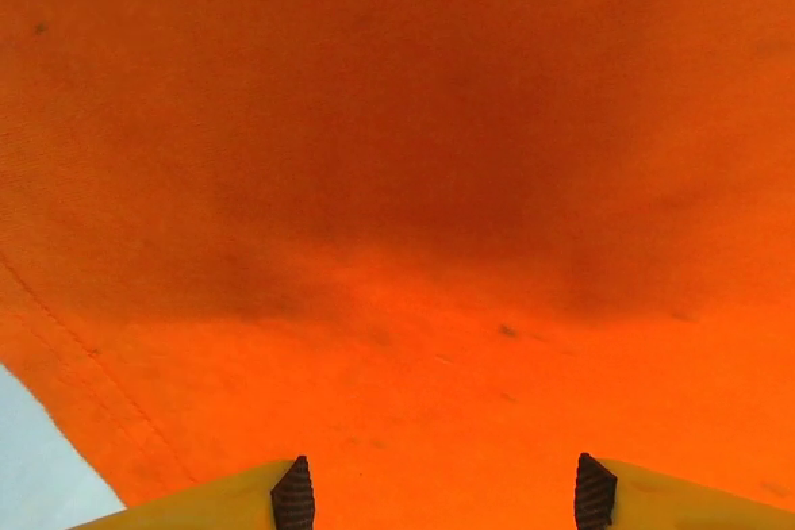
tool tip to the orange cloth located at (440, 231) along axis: 1.4 in
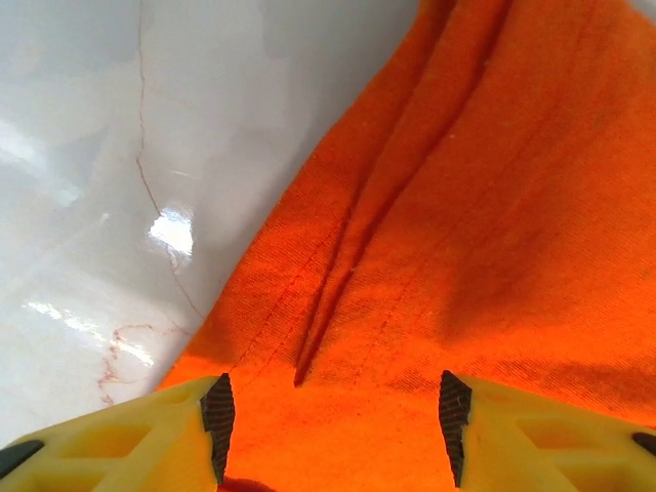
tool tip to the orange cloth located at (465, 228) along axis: 0.5 in
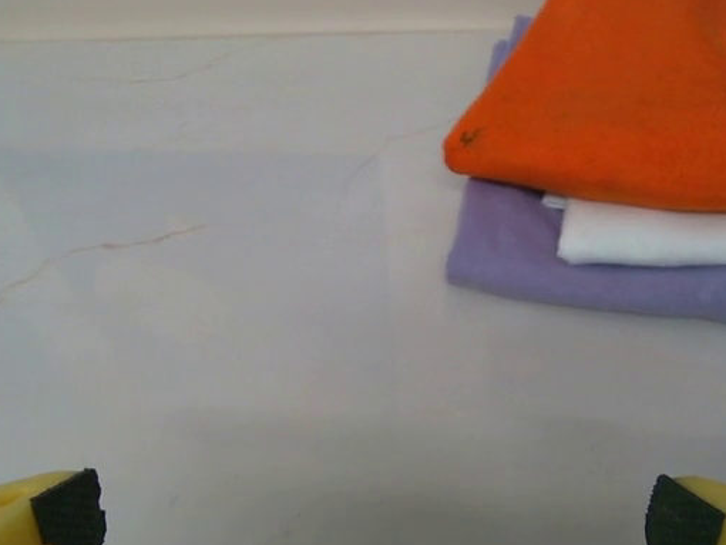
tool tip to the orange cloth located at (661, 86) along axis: 5.8 in
